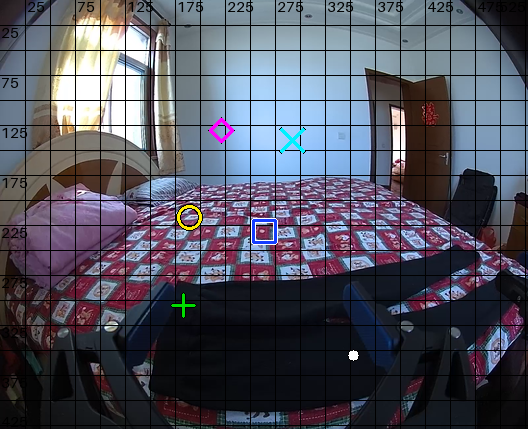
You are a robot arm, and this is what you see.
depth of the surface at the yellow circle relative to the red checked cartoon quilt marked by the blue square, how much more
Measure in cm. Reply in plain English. Roughly 16.4 centimeters.
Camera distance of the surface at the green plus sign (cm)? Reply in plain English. It's about 32.4 centimeters away.
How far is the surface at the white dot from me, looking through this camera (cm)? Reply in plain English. 22.7 centimeters.
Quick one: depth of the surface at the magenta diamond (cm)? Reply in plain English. Maybe 222.4 centimeters.
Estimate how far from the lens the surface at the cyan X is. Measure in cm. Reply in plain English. About 225.4 centimeters from the camera.
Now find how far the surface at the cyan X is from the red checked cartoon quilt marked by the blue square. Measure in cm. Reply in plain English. roughly 191.9 centimeters
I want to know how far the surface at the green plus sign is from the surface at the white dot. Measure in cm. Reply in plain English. My estimate is 29.5 centimeters.
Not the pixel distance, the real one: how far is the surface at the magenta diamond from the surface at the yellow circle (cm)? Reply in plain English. Looks like 177.3 centimeters.
